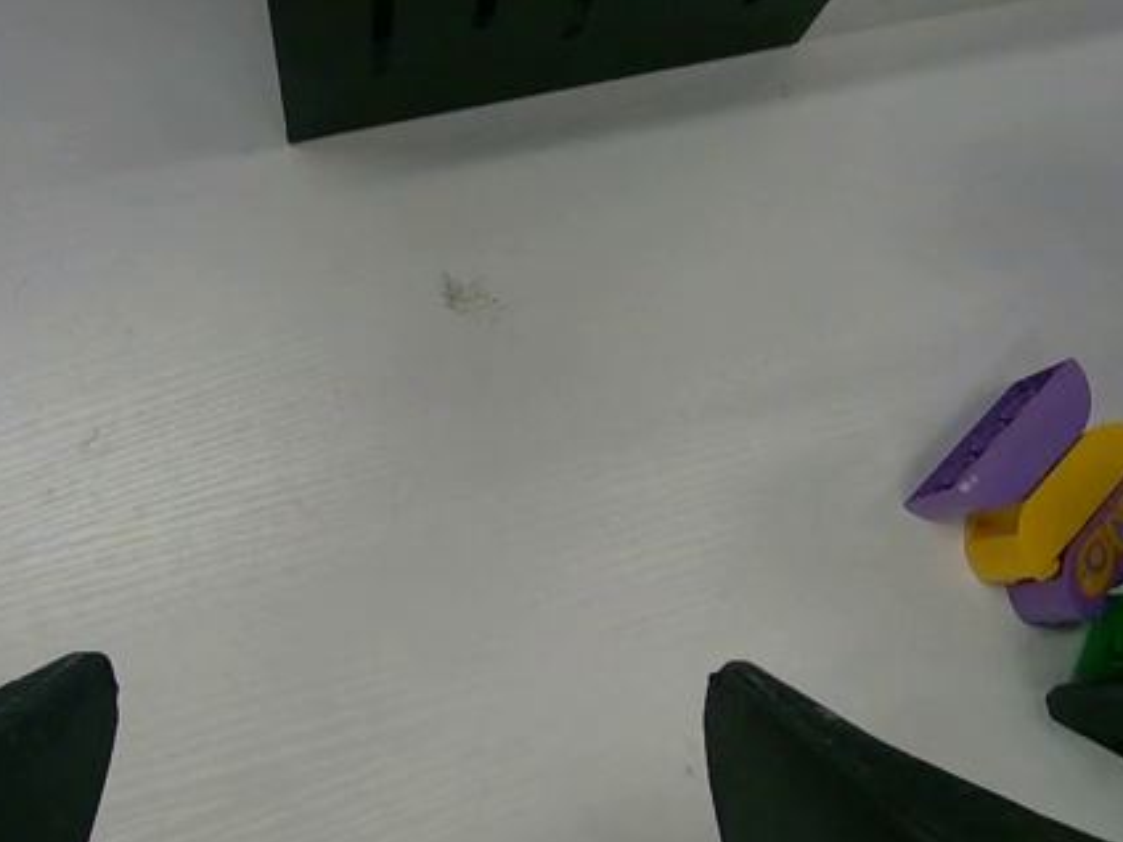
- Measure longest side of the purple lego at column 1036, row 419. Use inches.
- 2.6 inches, roughly.
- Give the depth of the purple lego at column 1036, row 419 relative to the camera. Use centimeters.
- Roughly 34.2 centimeters from the viewpoint.
